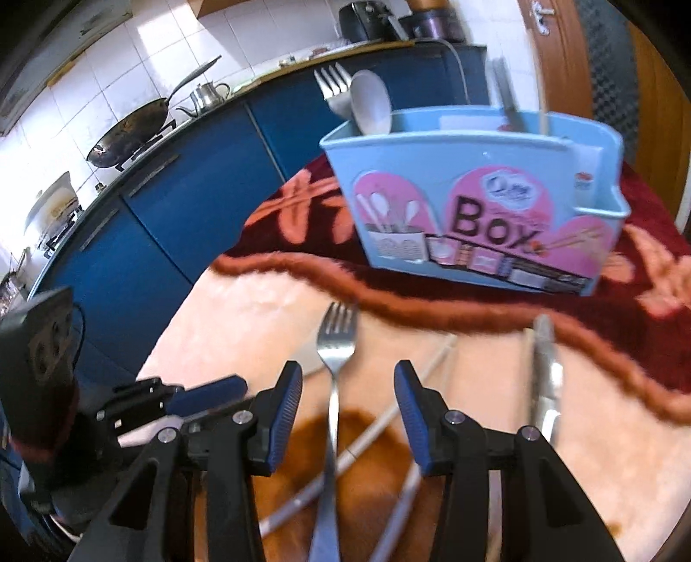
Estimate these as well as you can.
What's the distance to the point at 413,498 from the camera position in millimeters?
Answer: 99 mm.
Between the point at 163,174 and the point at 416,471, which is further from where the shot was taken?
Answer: The point at 163,174.
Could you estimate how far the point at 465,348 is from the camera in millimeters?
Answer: 141 mm.
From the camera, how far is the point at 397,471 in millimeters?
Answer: 112 mm.
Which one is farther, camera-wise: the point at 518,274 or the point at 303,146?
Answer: The point at 303,146.
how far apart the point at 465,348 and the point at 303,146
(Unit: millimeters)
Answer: 708 mm.
